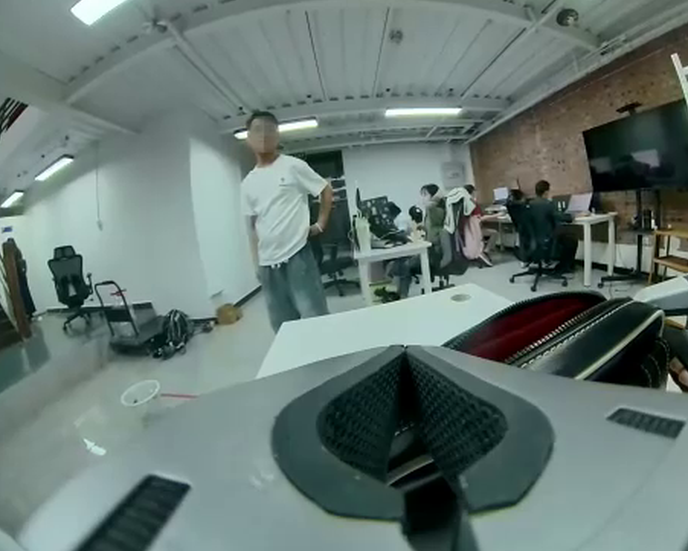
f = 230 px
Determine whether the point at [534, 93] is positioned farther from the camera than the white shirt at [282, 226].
Yes
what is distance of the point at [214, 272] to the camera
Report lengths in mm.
3022 mm
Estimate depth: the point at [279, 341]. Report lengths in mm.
580 mm
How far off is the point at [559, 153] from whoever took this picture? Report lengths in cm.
199.6 cm
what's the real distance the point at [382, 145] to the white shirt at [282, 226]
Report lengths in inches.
150.9 in
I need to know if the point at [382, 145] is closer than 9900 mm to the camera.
Yes
